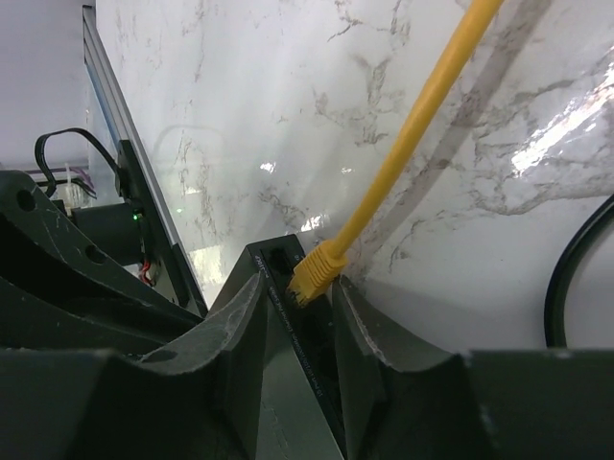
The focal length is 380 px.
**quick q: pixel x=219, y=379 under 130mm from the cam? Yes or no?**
yes

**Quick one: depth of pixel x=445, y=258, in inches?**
roughly 4.4in

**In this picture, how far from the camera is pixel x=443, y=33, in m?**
roughly 0.099m

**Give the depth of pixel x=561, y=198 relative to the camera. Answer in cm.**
roughly 8.4cm

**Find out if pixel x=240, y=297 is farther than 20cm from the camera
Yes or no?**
no

